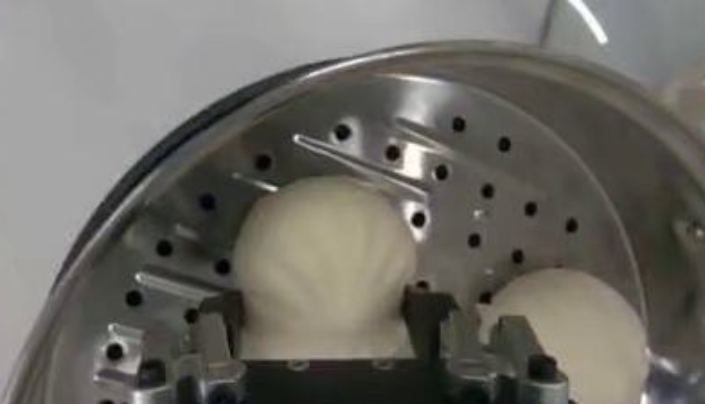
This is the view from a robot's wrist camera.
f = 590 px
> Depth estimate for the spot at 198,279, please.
Around 24.0 cm
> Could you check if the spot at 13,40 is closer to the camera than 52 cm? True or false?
True
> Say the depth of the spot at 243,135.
Around 23.7 cm
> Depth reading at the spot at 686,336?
Around 28.8 cm
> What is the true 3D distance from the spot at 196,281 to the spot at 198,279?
Around 0.1 cm
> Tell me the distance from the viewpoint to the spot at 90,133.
Around 35.6 cm
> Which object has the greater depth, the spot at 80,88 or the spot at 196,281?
The spot at 80,88
